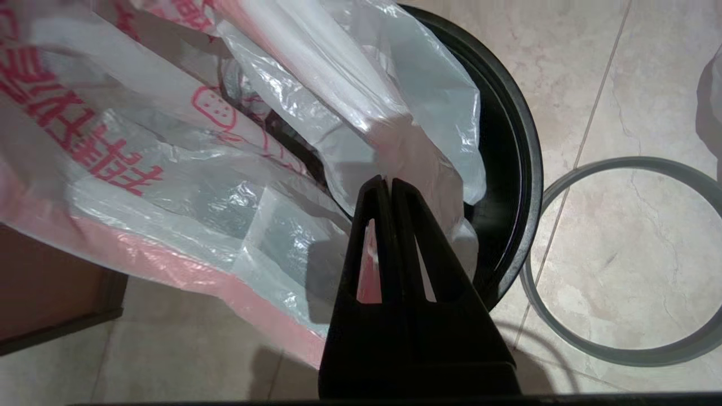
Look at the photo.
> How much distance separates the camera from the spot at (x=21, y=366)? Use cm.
roughly 66.4 centimetres
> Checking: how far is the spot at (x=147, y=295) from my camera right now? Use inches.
roughly 24.1 inches
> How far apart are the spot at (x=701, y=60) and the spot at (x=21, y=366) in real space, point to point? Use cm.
roughly 115.3 centimetres
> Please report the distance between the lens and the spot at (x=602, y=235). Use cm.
roughly 45.3 centimetres
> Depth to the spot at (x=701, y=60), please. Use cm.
roughly 43.4 centimetres
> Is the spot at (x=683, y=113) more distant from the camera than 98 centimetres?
no
